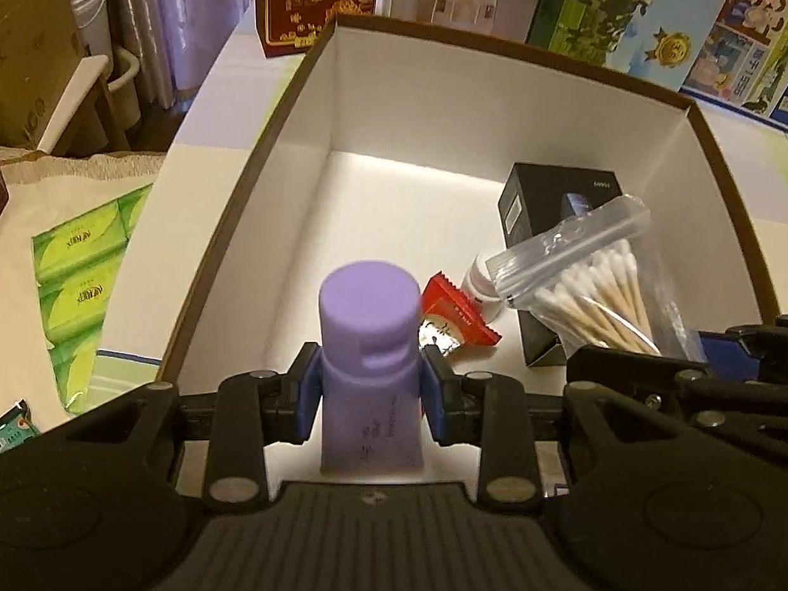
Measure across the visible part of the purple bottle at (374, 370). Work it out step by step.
Real size ≈ 2.8 cm
Opposite edges: (321, 371), (420, 370)
Size in pixels = sqrt((420 - 321)^2 + (371 - 370)^2) = 99 px
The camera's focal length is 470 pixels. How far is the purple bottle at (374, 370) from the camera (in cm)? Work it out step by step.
Depth = focal length * real size / size in pixels = 470 * 2.8 / 99 = 13.3 cm
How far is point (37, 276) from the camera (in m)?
0.454
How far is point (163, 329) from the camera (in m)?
0.254
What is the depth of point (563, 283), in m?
0.149
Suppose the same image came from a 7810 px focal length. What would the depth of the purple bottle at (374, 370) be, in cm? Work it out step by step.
Depth = focal length * real size / size in pixels = 7810 * 2.8 / 99 = 220.9 cm
